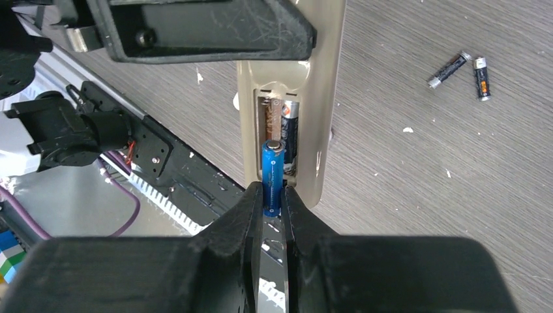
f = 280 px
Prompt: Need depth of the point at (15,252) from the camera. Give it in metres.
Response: 0.622

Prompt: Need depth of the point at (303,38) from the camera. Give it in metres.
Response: 0.107

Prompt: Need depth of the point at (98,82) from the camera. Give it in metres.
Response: 0.465

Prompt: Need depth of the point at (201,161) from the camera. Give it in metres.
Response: 0.428

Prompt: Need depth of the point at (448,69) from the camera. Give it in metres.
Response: 0.279

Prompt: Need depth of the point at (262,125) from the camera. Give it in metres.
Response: 0.145

